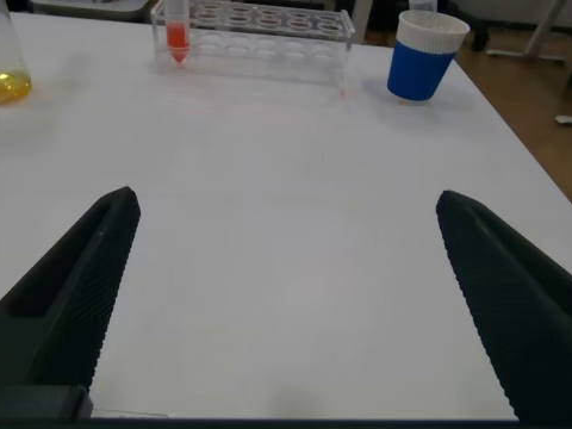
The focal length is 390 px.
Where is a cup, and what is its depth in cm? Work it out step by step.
Position in the image: (433, 31)
Edge pixels: (394, 51), (450, 61)
Apparent size = √((450 − 394)² + (61 − 51)²) = 57 px
Actual size ≈ 6.4 cm
Depth = focal length × actual size ÷ apparent size = 390 × 6.4 ÷ 57 = 43.8 cm
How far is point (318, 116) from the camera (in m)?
0.45
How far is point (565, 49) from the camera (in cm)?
292.4
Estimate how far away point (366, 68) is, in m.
0.56
